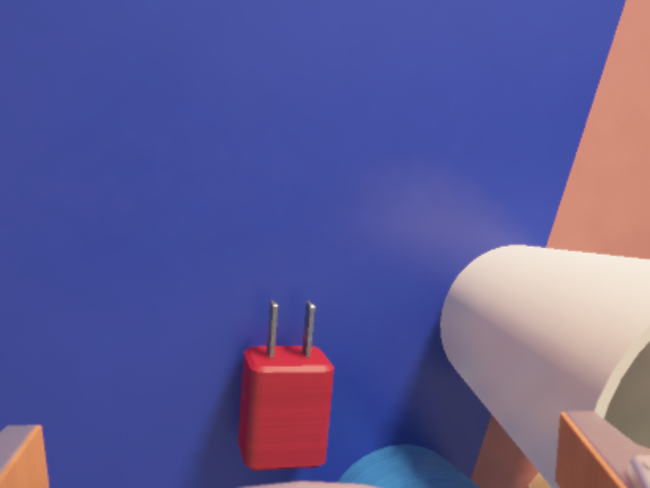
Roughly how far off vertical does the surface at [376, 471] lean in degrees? 7°
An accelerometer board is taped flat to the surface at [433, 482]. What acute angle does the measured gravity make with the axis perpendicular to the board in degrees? 83°
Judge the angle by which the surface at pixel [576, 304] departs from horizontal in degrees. 83°
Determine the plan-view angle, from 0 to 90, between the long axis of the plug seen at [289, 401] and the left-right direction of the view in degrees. 85°
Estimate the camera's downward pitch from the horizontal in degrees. 71°
